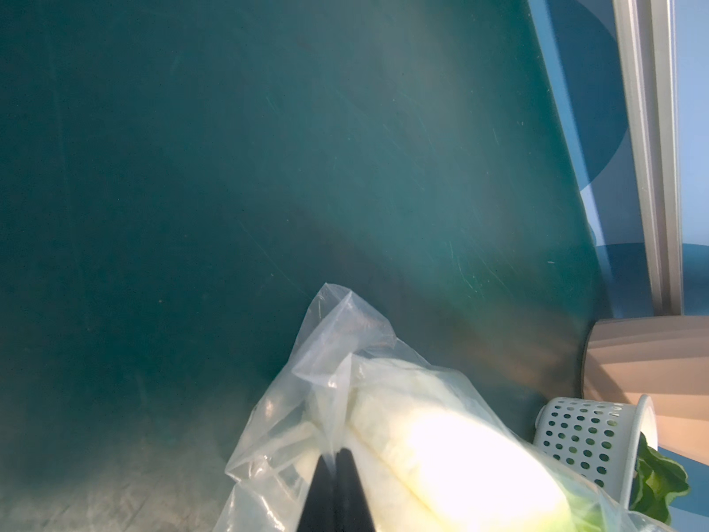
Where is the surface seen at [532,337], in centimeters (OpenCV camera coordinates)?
(19.4, 7.4, 33.7)

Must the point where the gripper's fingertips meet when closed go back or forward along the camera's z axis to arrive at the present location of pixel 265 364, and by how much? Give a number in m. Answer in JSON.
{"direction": "forward", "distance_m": 0.039}

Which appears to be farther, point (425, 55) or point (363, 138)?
point (425, 55)

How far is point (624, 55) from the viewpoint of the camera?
0.883 feet

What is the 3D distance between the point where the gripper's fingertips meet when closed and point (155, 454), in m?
0.069

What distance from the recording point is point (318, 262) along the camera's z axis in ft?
0.492

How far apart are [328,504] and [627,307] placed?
2.359 feet

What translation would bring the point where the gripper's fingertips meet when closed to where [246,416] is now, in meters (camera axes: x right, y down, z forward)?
(-0.041, 0.005, 0.033)

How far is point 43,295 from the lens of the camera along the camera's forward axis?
0.083 metres

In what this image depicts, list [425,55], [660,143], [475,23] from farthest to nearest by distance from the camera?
[660,143], [475,23], [425,55]

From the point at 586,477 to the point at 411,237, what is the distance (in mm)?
278

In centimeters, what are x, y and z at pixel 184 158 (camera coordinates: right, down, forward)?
(-6.4, -3.7, 11.0)

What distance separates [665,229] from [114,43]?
0.523m

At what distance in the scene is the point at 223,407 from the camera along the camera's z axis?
118mm

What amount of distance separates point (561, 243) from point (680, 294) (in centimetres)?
21.2

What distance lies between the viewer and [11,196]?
3.15 inches

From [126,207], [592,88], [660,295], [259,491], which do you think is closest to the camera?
[126,207]

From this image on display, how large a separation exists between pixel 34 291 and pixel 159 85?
0.247ft

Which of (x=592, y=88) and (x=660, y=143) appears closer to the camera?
(x=660, y=143)

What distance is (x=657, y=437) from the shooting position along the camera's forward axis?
40.7 centimetres

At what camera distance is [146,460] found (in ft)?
0.325

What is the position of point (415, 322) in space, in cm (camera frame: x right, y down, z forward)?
(4.0, 3.7, 20.2)

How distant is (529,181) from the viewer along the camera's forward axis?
32.2 cm

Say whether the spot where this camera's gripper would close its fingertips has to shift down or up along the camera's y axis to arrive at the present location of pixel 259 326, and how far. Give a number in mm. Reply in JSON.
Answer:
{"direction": "up", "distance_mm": 31}

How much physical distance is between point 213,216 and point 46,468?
0.306 ft

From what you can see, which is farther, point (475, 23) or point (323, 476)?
point (475, 23)

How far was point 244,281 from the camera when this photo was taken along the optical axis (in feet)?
0.409
